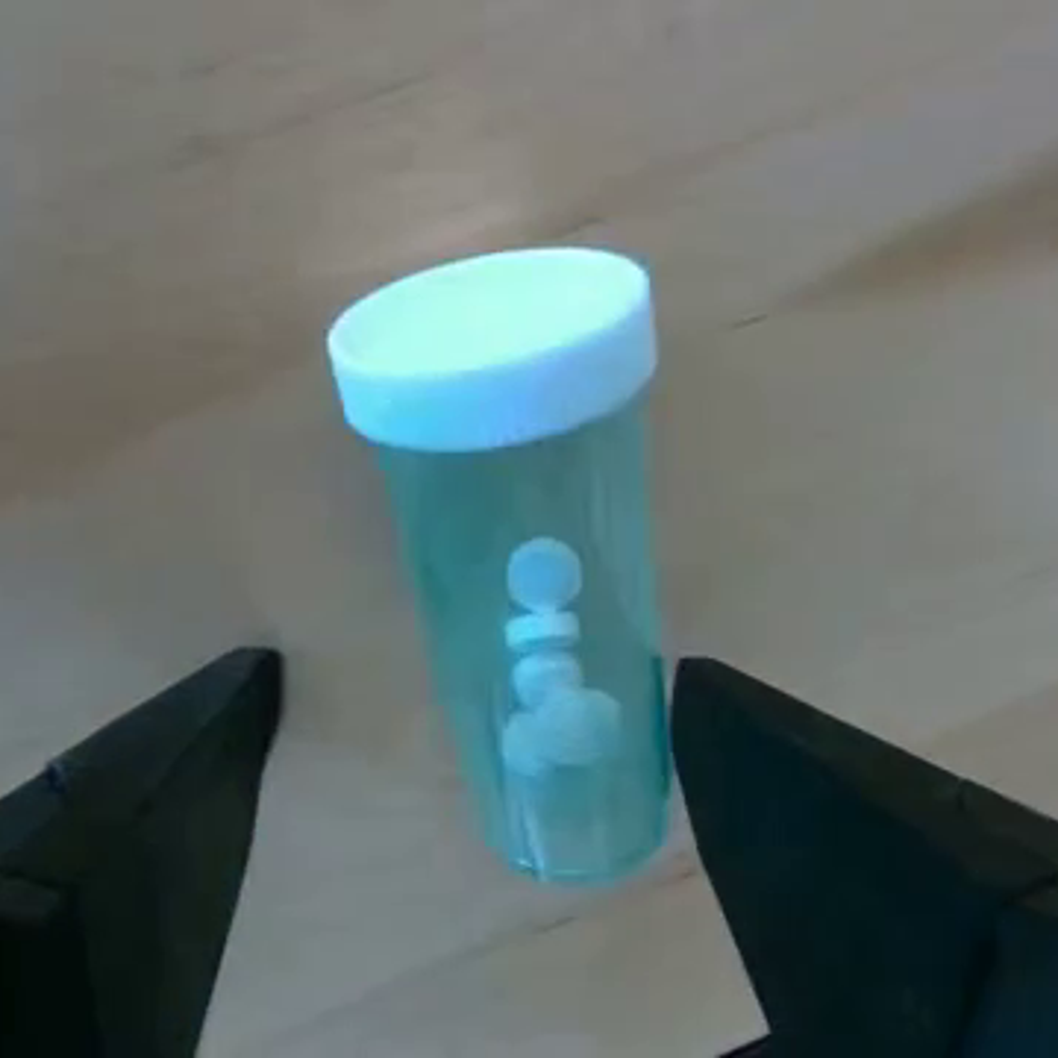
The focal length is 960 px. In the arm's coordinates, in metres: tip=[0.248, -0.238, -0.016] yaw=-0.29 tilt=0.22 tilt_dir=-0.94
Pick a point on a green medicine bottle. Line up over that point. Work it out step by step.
Green medicine bottle: pixel (536, 630)
Going straight down, the gripper lands at: (484, 702)
Offset right in the picture: about 0.000 m
Offset up in the picture: about 0.020 m
Picture right, in the arm's axes = (cos(yaw), sin(yaw)) = (cos(-0.29), sin(-0.29)) = (0.958, -0.286)
Picture up, in the arm's axes = (-sin(yaw), cos(yaw)) = (0.286, 0.958)
Move = offset right * picture right + offset up * picture up = 0.000 * (0.958, -0.286) + 0.020 * (0.286, 0.958) = (0.006, 0.019) m
Goal = tip + move = (0.248, -0.238) + (0.006, 0.019) = (0.254, -0.219) m
Length of the move = sqrt(0.006^2 + 0.019^2) = 0.01992 m
Lined up already (within 0.02 m)? 0.01992 < 0.02, so yes
